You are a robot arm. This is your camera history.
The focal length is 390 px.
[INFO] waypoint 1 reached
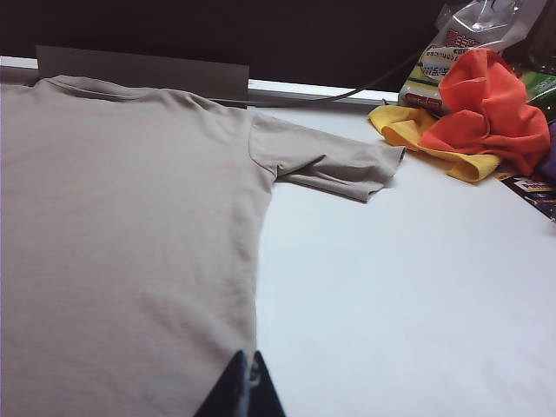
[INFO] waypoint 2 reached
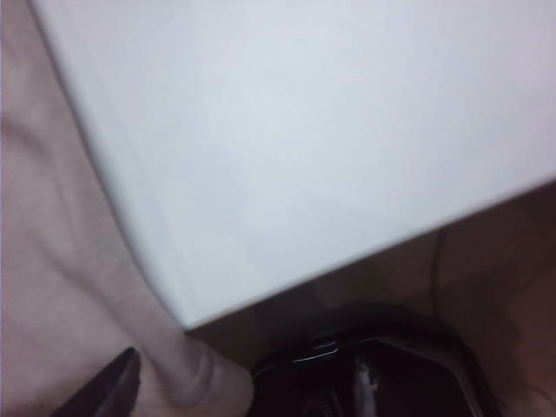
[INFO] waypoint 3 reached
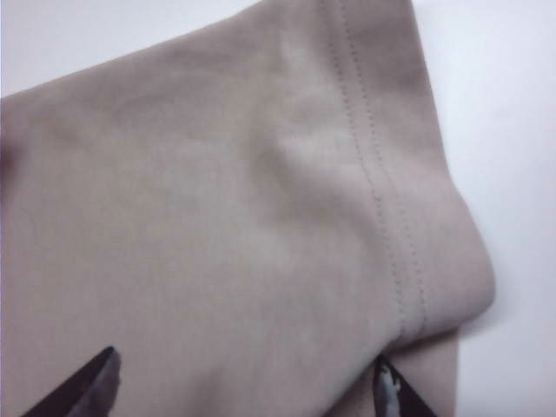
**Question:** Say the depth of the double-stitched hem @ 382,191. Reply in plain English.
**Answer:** The double-stitched hem @ 382,191 has a depth from the camera of 12.2 cm.

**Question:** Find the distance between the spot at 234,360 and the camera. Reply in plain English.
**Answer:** The camera's distance to the spot at 234,360 comes out to 13.0 cm.

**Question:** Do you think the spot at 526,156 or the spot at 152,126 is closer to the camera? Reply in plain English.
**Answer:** Comparing how far the spot at 526,156 and the spot at 152,126 are from the camera, the nearer is the spot at 526,156.

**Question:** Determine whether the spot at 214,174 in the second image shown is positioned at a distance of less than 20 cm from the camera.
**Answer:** Yes

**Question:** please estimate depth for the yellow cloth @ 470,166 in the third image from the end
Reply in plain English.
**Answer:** The camera is separated from the yellow cloth @ 470,166 in the third image from the end by 53.9 cm.

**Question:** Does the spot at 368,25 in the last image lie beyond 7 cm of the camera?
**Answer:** Yes

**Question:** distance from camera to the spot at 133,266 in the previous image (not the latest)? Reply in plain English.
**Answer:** The spot at 133,266 in the previous image (not the latest) has a depth from the camera of 11.5 cm.

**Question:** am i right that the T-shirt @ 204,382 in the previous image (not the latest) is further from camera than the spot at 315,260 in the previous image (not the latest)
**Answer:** Yes

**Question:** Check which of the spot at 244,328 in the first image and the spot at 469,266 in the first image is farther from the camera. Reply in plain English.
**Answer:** Of the pair the spot at 244,328 in the first image and the spot at 469,266 in the first image, the one farther out is the spot at 469,266 in the first image.

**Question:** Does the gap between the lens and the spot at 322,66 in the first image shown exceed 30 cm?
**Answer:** Yes

